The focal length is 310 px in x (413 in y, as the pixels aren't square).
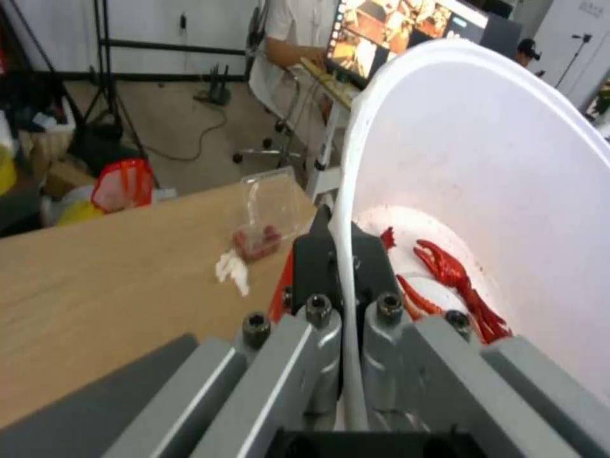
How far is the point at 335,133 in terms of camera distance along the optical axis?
169.9 centimetres

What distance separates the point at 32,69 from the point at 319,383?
109.03 inches

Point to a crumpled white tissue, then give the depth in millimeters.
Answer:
(232, 270), 632 millimeters

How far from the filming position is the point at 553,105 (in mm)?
193

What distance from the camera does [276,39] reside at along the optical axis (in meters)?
1.79

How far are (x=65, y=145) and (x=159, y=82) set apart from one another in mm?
1239

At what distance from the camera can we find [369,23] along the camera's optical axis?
51.21 inches

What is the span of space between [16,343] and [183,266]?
10.04 inches

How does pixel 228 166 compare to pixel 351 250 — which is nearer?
pixel 351 250

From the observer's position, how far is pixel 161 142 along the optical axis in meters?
2.26

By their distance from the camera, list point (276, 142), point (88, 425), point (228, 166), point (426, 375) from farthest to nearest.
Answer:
point (276, 142) > point (228, 166) > point (88, 425) > point (426, 375)

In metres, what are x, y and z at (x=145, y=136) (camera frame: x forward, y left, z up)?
(2.249, 1.167, 0.515)

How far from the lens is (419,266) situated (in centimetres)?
22.3

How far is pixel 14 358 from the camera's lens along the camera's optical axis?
0.43m

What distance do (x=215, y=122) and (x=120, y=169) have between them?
1299mm

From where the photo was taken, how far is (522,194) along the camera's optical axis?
0.21m

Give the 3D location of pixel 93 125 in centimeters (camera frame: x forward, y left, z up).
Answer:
(190.9, 131.6, 49.0)

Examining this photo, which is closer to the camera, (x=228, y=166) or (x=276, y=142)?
(x=228, y=166)
